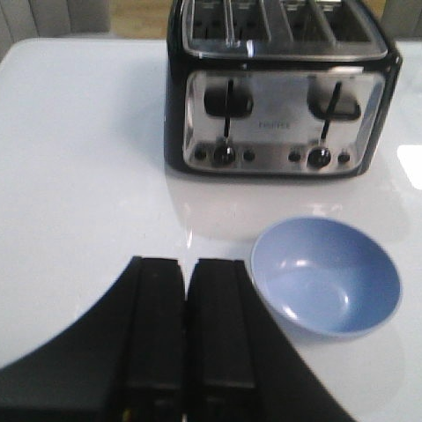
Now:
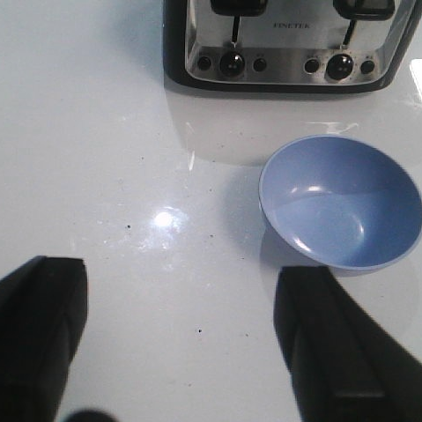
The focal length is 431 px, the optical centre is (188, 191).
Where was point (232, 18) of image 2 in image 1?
[223, 119]
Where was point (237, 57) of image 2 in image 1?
[229, 150]
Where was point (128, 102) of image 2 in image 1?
[132, 187]
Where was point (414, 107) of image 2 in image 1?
[390, 191]
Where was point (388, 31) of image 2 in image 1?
[358, 129]
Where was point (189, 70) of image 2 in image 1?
[187, 160]
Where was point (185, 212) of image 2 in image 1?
hidden
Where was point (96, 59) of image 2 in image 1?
[105, 151]
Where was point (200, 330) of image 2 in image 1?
hidden
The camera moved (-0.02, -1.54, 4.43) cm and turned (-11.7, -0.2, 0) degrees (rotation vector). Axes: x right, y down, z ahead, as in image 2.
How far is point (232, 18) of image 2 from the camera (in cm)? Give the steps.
In image 1: (223, 119)
Lens distortion: small
Corrected for the turn = (223, 119) rotated by (11.7, 0.2, 0) degrees = (227, 24)
Parallax in y = 24 − 18 = 6 px, too small to triangulate
Depth ≈ 42.7 cm
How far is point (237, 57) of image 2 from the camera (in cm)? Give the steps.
In image 1: (229, 150)
Lens distortion: small
Corrected for the turn = (229, 150) rotated by (11.7, 0.2, 0) degrees = (232, 58)
Parallax in x = 232 − 237 = -5 px, too small to triangulate
Depth ≈ 45.9 cm
